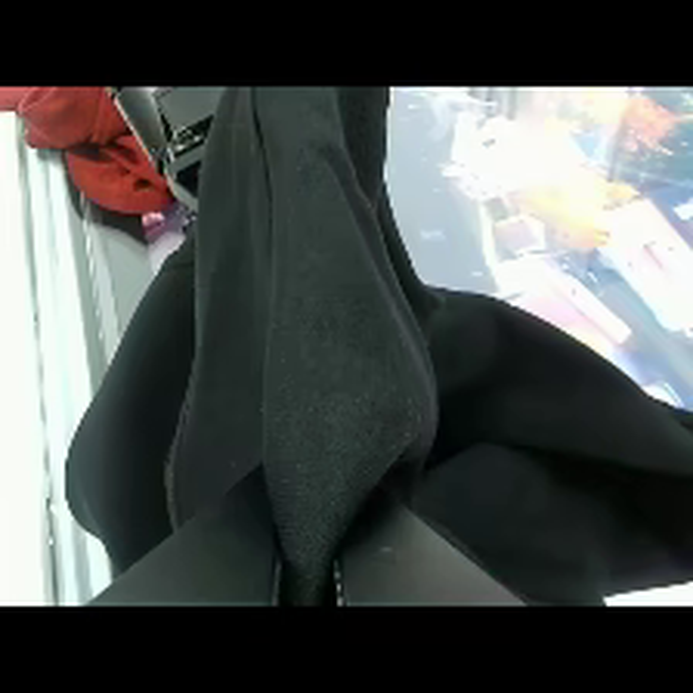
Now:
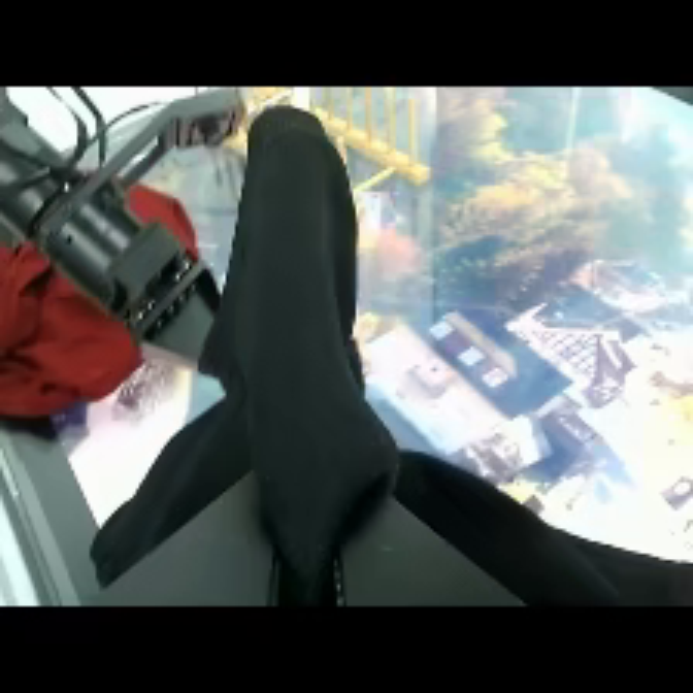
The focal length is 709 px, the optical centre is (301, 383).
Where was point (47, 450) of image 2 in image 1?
[132, 251]
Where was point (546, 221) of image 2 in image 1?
out of view
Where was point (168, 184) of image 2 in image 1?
out of view
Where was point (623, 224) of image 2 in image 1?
out of view
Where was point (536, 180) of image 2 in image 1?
out of view
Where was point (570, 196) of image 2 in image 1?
out of view
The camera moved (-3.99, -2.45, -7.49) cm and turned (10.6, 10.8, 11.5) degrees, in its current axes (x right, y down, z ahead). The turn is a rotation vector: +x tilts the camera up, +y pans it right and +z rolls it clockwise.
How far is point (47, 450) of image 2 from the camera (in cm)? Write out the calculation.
Same point in image 1: (132, 251)
Lens distortion: small
With the camera's turn undone = (132, 251) rotated by (-10.6, -10.8, -11.5) degrees = (-25, 431)
Disparity in x = -25 - 47 = -72 px
Pixels from centre = -25 - 301 = -326 px
Depth = (focal length · move right - pixels from centre · move ahead) / disparity = (709 · (-3.99) - (-326) · (-7.49)) / (-72) = (-2828.91 - 2441.74) / (-72) = -5270.65 / (-72) = 73.2 cm
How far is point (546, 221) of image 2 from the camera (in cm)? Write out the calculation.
Same point in image 1: out of view, so can't triangulate
Estimated depth ≈ 78.3 cm
